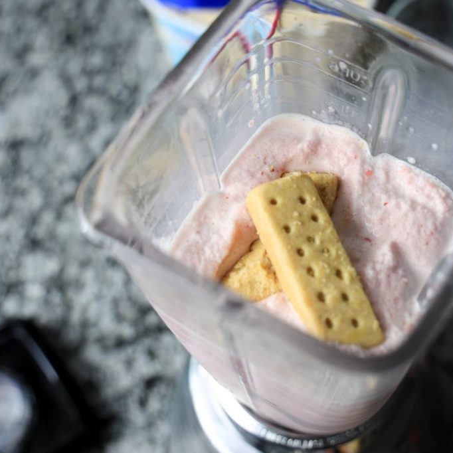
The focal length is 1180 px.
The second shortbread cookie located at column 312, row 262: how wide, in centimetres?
2.6
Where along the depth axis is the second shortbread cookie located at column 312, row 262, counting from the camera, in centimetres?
43.5
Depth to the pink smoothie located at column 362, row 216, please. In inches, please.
18.3
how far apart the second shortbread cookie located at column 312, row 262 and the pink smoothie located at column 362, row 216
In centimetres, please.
4.0
